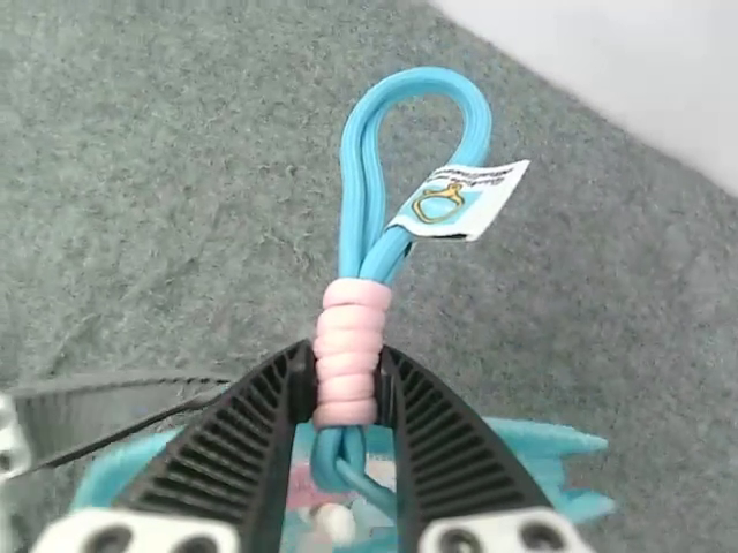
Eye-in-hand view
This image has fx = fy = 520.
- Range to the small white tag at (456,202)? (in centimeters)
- I'd estimate 14.0 centimeters.
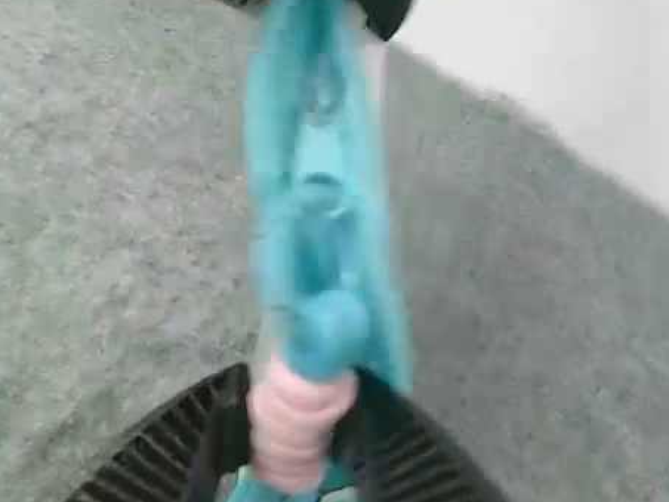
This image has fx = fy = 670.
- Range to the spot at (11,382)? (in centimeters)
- I'd estimate 28.7 centimeters.
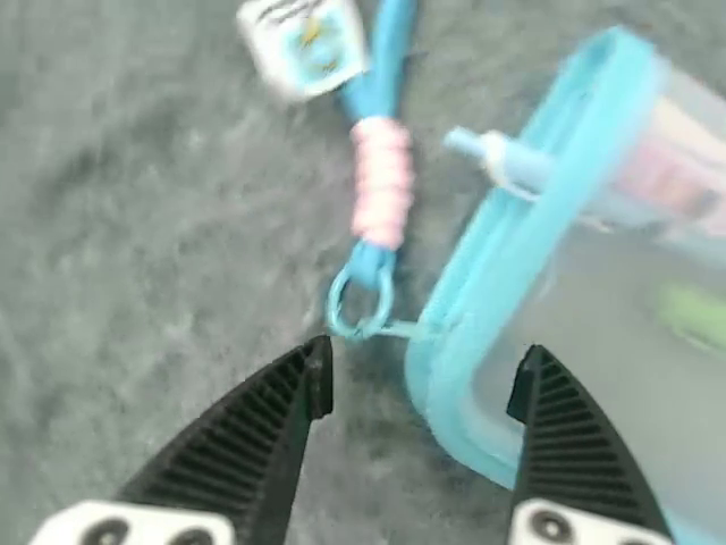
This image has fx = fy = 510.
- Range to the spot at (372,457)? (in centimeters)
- I'd estimate 14.9 centimeters.
